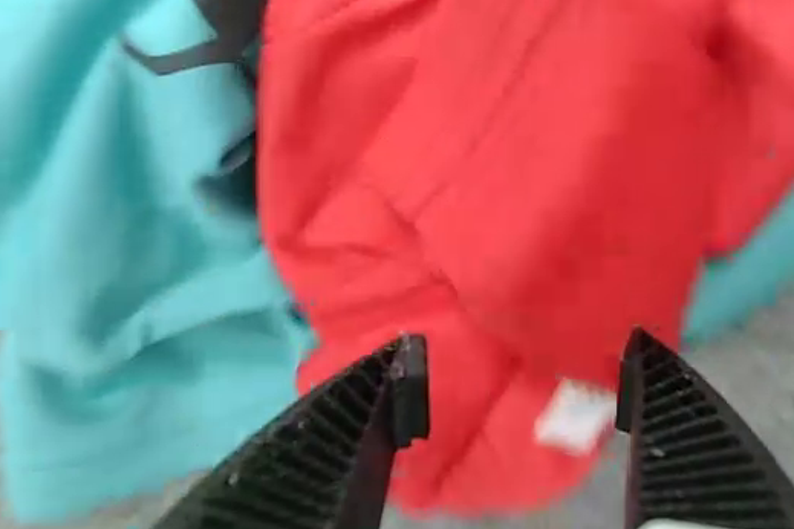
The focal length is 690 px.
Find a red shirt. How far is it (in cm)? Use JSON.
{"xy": [527, 94], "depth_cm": 12.4}
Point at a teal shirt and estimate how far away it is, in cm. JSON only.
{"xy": [101, 172], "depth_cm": 14.4}
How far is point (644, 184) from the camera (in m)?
0.128
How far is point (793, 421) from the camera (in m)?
0.186
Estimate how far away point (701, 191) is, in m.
0.134
